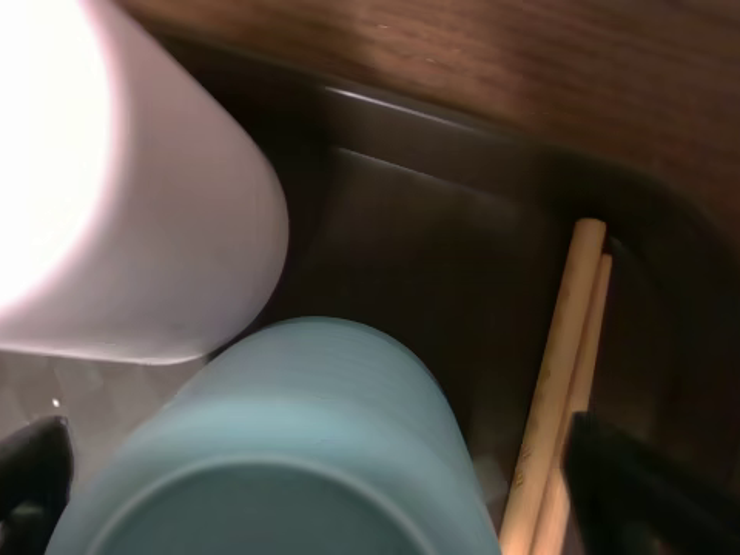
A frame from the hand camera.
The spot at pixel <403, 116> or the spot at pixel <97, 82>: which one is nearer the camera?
the spot at pixel <97, 82>
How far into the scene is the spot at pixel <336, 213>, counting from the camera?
about 141mm
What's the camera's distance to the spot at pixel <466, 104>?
about 147mm
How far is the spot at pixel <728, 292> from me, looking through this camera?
about 133mm
